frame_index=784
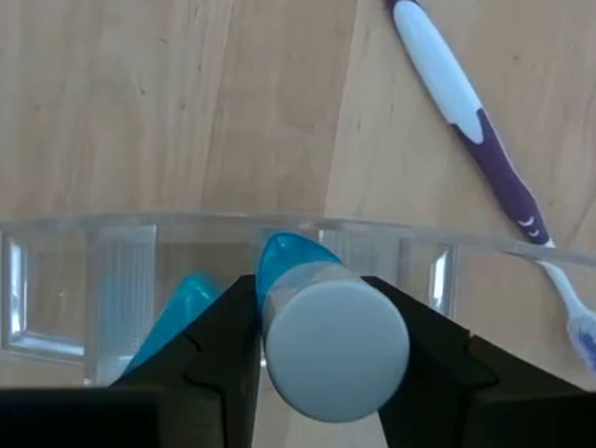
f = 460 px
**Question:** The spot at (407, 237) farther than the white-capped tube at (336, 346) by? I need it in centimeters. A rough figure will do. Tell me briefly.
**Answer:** Something like 11 centimeters.

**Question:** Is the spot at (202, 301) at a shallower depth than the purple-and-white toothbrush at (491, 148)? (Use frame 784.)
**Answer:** Yes

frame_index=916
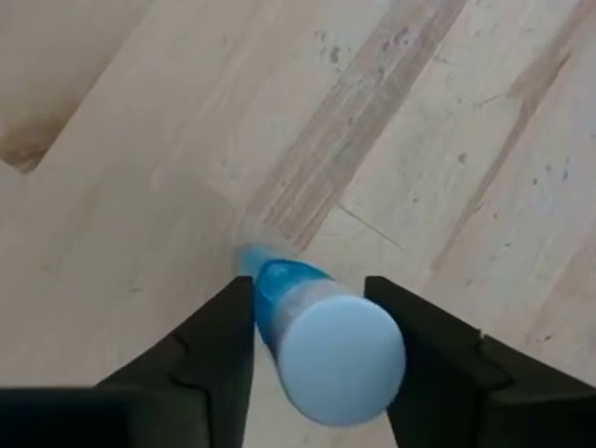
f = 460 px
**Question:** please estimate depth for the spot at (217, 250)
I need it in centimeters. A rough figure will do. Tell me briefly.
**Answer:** Close to 16 centimeters.

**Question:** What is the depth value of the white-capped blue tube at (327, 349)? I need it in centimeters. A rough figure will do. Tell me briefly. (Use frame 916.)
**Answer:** I'd estimate 8 centimeters.

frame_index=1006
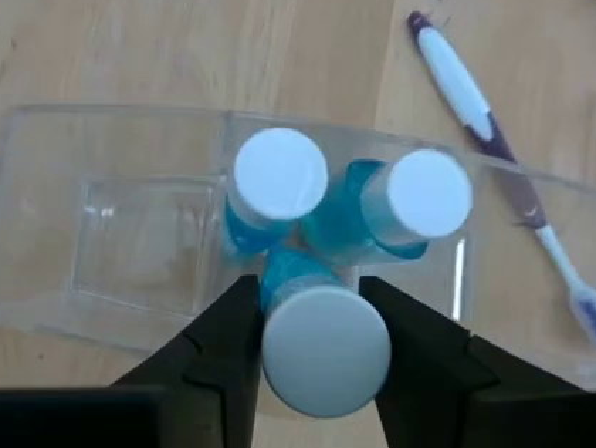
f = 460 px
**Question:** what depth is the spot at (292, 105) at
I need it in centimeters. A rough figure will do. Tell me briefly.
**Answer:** The depth is 21 centimeters.

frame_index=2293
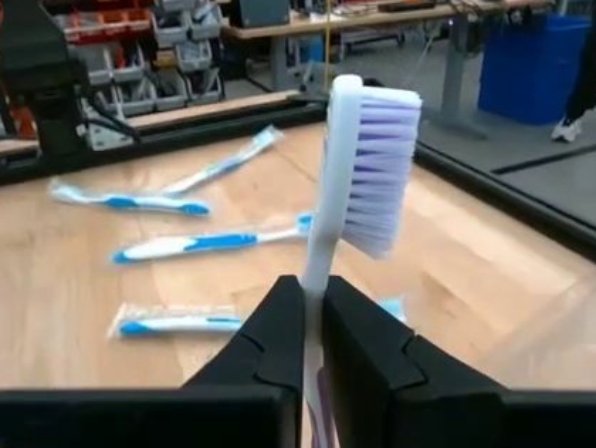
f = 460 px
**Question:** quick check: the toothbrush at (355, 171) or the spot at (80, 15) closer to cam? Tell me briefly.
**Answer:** The toothbrush at (355, 171), it seems.

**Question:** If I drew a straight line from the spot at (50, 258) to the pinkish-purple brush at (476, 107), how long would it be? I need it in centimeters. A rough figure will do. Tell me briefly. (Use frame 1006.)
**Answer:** About 20 centimeters.

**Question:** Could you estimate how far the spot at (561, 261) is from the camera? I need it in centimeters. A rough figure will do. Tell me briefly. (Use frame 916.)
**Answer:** 19 centimeters from the camera.

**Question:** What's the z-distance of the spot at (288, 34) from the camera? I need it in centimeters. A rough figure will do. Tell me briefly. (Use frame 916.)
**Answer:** 17 centimeters.

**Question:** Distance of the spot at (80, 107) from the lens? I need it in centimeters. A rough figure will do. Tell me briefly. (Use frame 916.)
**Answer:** Looks like 15 centimeters.

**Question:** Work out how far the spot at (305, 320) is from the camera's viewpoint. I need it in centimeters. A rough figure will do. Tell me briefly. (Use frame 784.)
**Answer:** Maybe 7 centimeters.

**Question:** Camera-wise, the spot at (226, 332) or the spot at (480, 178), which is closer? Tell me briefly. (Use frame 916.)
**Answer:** The spot at (226, 332).

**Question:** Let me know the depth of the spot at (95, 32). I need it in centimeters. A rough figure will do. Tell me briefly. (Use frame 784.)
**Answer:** I'd estimate 16 centimeters.

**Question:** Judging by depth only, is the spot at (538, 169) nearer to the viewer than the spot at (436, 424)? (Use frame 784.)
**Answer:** No

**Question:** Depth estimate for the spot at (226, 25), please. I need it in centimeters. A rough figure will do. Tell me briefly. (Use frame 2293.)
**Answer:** Roughly 209 centimeters from the viewpoint.

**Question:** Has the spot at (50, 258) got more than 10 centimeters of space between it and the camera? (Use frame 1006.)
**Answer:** Yes

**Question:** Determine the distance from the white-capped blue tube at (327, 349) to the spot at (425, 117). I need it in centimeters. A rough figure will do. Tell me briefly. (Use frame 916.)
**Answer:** Just about 13 centimeters.

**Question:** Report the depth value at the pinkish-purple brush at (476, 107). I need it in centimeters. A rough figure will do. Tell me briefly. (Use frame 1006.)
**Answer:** Close to 22 centimeters.

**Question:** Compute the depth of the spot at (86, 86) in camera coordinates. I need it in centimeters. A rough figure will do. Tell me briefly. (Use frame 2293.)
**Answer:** Somewhere near 51 centimeters.

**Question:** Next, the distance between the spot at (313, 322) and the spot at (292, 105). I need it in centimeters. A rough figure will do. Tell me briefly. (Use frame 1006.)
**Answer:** Looks like 15 centimeters.

